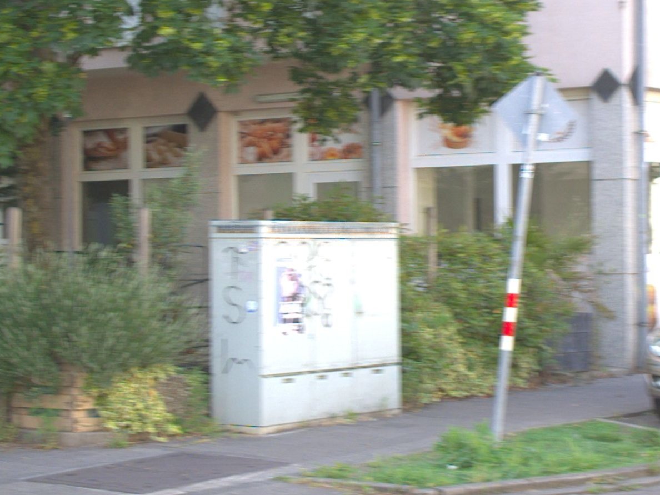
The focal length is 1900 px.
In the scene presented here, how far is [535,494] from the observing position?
474 inches

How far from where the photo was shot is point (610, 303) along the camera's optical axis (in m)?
19.8

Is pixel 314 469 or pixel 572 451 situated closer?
pixel 314 469

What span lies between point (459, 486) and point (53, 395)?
3553 millimetres

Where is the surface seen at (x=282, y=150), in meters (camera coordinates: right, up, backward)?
(-0.61, 1.23, -24.43)

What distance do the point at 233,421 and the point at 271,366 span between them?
524mm

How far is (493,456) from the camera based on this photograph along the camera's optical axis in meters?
13.0

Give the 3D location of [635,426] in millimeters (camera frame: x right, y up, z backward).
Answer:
(2492, -1452, -15559)

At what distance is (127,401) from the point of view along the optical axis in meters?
14.1

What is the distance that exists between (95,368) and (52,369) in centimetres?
34

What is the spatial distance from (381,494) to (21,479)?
2.40 m

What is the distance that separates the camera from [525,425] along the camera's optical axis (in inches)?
610

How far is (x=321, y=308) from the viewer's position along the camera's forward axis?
15137 mm

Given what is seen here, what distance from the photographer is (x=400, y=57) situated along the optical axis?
52.5 ft

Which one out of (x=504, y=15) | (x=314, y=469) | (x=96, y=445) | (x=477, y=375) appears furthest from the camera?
(x=477, y=375)

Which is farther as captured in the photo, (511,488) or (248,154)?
(248,154)

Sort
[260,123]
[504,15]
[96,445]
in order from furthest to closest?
[260,123]
[504,15]
[96,445]

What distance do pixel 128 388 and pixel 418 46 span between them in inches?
161

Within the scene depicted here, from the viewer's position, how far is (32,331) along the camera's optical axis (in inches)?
546

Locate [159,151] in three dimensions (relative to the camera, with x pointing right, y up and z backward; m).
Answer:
(-2.29, 1.28, -25.61)

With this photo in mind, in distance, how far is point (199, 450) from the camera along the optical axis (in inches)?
544

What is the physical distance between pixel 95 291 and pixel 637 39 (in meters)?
9.23

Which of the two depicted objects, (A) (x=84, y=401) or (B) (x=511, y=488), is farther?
(A) (x=84, y=401)
